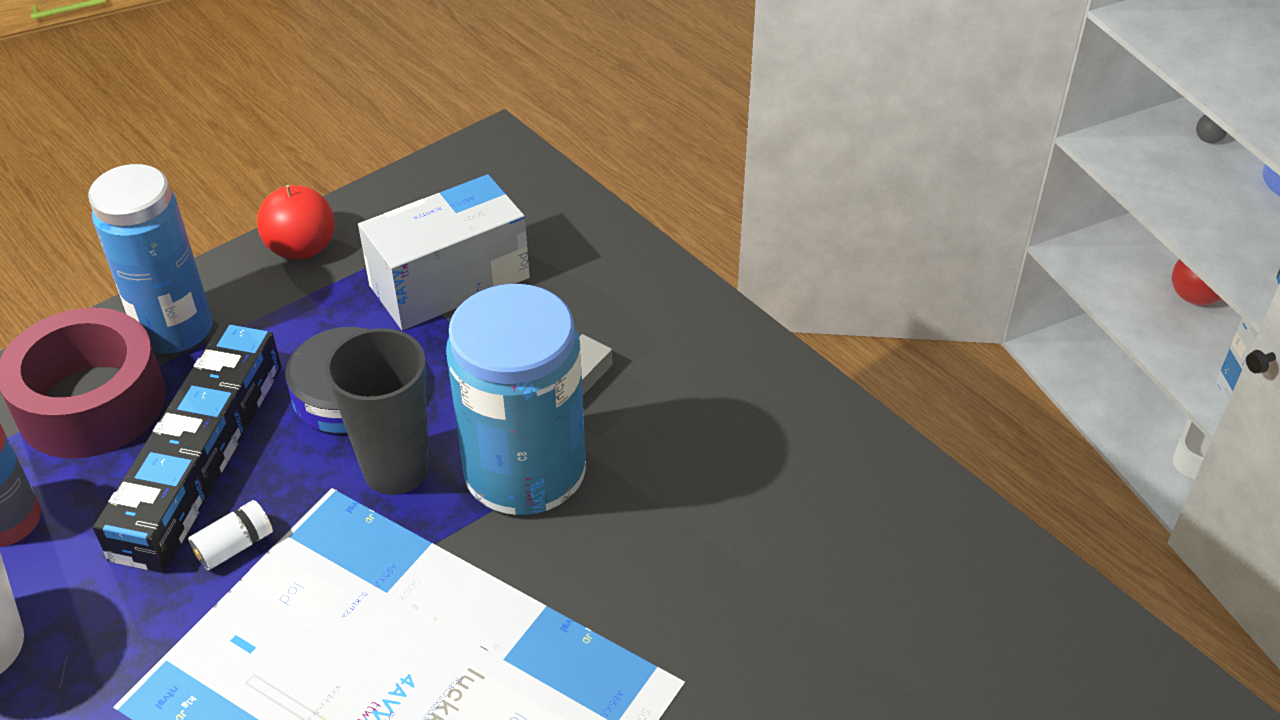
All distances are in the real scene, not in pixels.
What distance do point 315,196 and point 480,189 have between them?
139 mm

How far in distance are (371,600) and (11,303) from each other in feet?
5.059

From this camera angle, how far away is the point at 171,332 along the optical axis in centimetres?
111.5

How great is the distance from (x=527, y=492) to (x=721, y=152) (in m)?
1.605

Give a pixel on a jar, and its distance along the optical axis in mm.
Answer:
[150,256], 1060 mm

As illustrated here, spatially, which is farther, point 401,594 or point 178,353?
point 178,353

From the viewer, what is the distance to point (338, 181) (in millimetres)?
2475

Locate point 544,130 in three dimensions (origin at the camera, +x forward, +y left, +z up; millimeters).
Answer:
(2571, 169, 407)

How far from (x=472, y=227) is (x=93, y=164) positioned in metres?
1.612

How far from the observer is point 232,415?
41.53 inches

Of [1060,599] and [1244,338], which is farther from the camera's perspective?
[1244,338]

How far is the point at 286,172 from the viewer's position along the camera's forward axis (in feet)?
8.175

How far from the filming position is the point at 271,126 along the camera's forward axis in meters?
2.582

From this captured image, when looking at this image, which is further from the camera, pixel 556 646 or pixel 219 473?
pixel 219 473

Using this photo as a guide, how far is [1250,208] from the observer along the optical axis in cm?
181.3

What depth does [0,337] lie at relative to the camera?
221.8 centimetres

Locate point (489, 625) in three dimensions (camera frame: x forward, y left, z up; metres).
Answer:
(0.963, 0.100, -0.176)

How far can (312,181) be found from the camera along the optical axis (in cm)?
247.5
